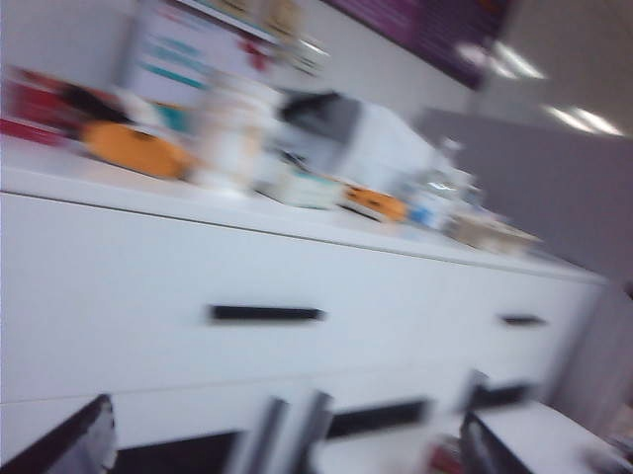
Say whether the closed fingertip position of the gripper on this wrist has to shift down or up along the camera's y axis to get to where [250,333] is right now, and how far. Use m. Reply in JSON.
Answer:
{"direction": "down", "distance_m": 0.075}

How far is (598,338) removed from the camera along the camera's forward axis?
1.047 meters

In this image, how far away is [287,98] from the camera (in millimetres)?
842

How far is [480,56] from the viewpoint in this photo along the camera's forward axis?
2086mm

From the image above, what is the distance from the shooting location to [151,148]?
47.5 cm

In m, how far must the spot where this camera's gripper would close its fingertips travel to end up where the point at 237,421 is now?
0.522

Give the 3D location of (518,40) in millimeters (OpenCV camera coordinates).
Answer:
(896, -913, 2085)

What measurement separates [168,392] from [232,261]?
0.531 ft

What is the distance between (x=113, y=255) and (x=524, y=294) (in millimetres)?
769

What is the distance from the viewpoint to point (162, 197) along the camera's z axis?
41.9 cm

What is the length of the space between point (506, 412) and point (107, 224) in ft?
2.845

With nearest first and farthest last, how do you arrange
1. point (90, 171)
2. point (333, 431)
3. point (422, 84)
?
point (90, 171), point (333, 431), point (422, 84)

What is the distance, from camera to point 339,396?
0.675 m

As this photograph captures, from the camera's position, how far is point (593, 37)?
2096 mm

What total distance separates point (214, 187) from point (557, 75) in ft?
7.177

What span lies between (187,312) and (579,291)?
0.925m

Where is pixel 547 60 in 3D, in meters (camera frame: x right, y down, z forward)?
(1.059, -0.846, 2.147)

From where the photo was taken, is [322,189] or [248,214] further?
[322,189]

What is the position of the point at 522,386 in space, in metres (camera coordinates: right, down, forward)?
(0.456, 0.343, 1.040)

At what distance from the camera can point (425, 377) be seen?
0.798 meters

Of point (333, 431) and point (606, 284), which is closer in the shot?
point (333, 431)

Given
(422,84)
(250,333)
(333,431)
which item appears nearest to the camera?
(250,333)

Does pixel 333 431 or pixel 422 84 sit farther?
pixel 422 84

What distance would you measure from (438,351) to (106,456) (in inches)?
29.88

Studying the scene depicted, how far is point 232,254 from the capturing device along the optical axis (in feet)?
1.571

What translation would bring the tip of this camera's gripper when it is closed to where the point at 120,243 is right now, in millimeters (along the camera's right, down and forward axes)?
(-176, -33, 312)

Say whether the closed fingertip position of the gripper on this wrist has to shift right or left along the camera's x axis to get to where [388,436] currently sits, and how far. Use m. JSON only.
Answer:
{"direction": "right", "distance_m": 0.110}
